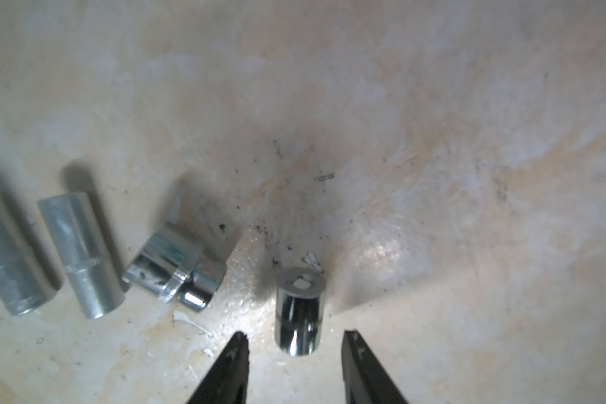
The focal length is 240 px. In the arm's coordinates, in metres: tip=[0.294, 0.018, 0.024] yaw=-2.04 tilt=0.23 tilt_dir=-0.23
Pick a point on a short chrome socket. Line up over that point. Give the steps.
Short chrome socket: at (300, 310)
Going straight down, the gripper lands at: (288, 345)
Offset right in the image ≈ 0.005 m
Offset up in the image ≈ 0.017 m
Image right, in the arm's axes = (cos(yaw), sin(yaw)) = (cos(-2.04), sin(-2.04)) = (-0.452, -0.892)
Image up, in the arm's axes = (-sin(yaw), cos(yaw)) = (0.892, -0.452)
Move = offset right * image right + offset up * image up = 0.005 * (-0.452, -0.892) + 0.017 * (0.892, -0.452) = (0.013, -0.012) m
New position = tip + move = (0.294, 0.018) + (0.013, -0.012) = (0.307, 0.006) m
Length of the move = sqrt(0.013^2 + (-0.012)^2) = 0.018 m
Lined up already (within 0.02 m)? 0.018 < 0.02, so yes
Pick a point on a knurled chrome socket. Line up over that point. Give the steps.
Knurled chrome socket: at (177, 270)
Going straight down, the gripper lands at: (288, 345)
Offset right in the image ≈ -0.040 m
Offset up in the image ≈ 0.032 m
Image right, in the arm's axes = (cos(yaw), sin(yaw)) = (cos(-2.04), sin(-2.04)) = (-0.452, -0.892)
Image up, in the arm's axes = (-sin(yaw), cos(yaw)) = (0.892, -0.452)
Move = offset right * image right + offset up * image up = -0.040 * (-0.452, -0.892) + 0.032 * (0.892, -0.452) = (0.047, 0.021) m
New position = tip + move = (0.294, 0.018) + (0.047, 0.021) = (0.341, 0.039) m
Length of the move = sqrt(0.047^2 + 0.021^2) = 0.051 m
Lined up already (within 0.02 m)? 0.051 >= 0.02, so no
